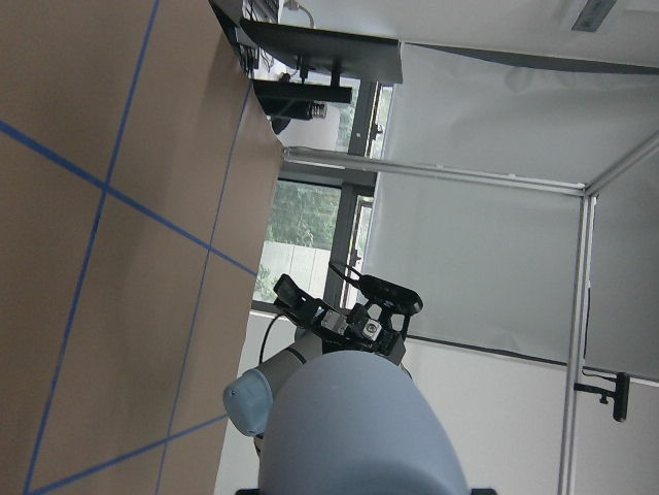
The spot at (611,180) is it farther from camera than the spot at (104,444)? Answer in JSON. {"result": true}
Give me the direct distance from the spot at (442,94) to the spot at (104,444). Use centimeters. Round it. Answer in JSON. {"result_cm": 265}
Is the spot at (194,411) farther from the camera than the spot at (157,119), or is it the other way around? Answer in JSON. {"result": "spot at (194,411)"}
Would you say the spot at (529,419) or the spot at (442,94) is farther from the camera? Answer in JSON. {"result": "spot at (442,94)"}
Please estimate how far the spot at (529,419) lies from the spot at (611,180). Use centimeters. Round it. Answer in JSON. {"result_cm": 145}
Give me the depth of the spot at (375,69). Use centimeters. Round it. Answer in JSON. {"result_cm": 110}
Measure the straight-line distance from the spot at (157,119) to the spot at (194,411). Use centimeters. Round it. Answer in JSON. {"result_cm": 67}
